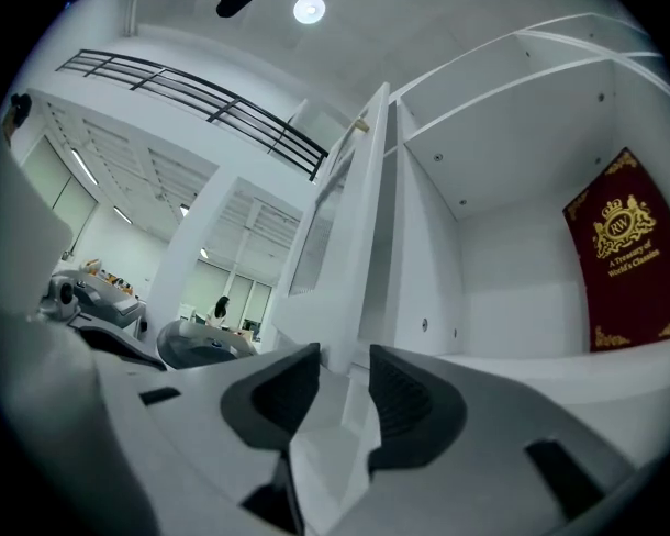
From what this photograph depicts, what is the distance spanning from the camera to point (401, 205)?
0.182m

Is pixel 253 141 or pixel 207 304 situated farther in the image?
pixel 207 304

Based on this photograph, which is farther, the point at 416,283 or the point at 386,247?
the point at 386,247

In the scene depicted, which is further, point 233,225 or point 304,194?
point 233,225

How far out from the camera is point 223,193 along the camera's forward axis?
4.275ft

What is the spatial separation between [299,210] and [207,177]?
1532mm

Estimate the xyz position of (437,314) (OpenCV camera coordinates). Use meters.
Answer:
(0.134, 0.062, 0.192)

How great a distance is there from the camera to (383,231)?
0.471 m

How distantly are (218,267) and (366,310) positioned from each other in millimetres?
6879

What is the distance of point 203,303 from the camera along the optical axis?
521.8cm

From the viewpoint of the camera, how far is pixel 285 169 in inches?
66.72

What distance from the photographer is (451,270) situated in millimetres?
251

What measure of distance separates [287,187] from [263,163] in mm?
380

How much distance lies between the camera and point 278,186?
1640 millimetres

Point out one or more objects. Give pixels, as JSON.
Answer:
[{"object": "small knob", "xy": [361, 124]}, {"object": "door", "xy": [369, 223]}]

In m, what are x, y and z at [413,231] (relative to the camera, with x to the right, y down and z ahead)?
(0.093, -0.044, 0.182)

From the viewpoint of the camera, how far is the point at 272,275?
5.335 meters

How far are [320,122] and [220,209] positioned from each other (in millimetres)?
3099
